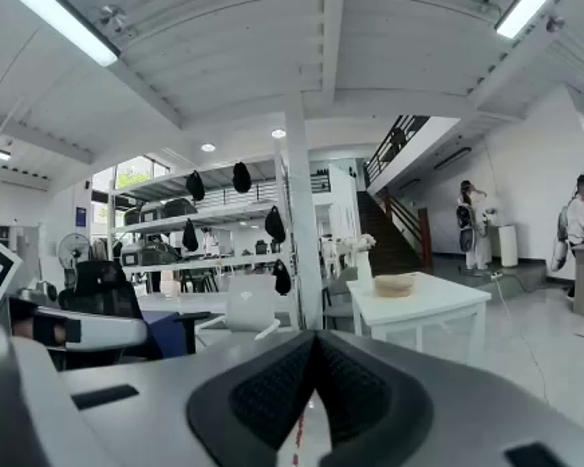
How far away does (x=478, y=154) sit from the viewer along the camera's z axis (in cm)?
285.7

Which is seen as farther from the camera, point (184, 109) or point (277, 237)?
point (184, 109)

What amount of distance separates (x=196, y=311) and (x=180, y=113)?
7.716 ft

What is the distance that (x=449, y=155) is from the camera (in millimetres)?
3473

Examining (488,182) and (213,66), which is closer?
(213,66)

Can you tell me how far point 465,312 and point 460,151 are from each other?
12.907 ft

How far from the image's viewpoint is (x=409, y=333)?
1791 mm

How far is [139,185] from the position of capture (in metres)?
1.784

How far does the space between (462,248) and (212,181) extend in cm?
399.8

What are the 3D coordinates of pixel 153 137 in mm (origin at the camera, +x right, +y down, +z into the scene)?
(-1939, -1314, 2415)

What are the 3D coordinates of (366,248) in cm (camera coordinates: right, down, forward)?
(47.6, 9.5, 123.9)

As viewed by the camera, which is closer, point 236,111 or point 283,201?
point 283,201

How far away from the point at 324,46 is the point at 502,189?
12.191ft

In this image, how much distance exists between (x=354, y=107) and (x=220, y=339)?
8.836ft

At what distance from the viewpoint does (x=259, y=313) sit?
1.414 meters

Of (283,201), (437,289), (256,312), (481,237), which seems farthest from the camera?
(481,237)

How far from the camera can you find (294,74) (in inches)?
72.77

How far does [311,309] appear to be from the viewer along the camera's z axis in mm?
1977

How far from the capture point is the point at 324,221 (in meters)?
7.247

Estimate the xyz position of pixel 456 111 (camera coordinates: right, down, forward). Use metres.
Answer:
(2.124, -1.648, 1.925)

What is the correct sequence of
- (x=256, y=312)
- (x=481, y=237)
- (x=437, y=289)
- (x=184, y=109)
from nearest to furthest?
(x=437, y=289) < (x=256, y=312) < (x=184, y=109) < (x=481, y=237)

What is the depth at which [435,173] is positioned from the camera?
168.62 inches

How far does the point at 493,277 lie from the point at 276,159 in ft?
10.331
